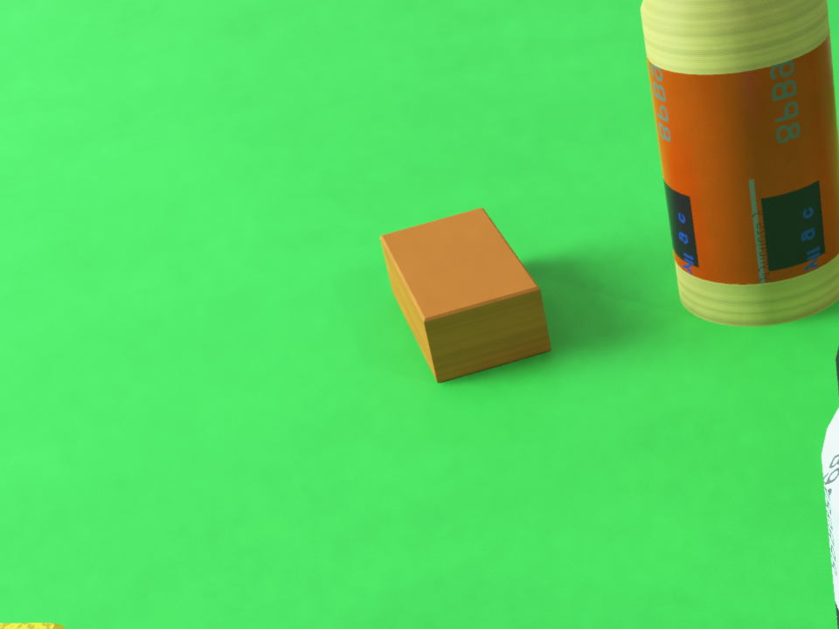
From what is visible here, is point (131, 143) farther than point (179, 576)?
Yes

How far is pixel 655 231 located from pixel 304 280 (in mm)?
130

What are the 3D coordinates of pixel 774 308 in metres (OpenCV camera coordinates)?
(0.109, -0.002, 0.479)

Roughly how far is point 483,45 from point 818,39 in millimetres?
340

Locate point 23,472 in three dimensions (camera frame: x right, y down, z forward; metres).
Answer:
(-0.126, 0.050, 0.494)

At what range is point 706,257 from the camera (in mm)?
479

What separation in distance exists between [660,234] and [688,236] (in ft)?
0.232

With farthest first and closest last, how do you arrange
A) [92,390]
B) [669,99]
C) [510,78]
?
[510,78]
[92,390]
[669,99]

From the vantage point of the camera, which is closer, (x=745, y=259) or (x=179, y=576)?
(x=179, y=576)

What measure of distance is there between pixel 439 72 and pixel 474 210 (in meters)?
0.225

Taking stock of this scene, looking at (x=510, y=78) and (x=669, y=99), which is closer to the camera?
(x=669, y=99)

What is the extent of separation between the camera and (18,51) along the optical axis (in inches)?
36.93

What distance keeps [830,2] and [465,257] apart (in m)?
0.309

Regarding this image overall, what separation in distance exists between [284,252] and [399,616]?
23.8cm

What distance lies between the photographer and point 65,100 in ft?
2.731

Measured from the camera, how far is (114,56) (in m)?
0.889

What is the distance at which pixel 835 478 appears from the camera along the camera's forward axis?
0.244 metres

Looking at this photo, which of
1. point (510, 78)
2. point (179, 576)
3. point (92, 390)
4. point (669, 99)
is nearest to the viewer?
point (179, 576)

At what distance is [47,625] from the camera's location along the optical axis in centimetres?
37.7

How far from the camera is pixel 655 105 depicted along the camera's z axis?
47.2cm

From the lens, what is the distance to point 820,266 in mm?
477

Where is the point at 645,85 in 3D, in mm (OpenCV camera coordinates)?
(99, -101, 683)

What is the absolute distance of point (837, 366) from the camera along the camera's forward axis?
9.50 inches
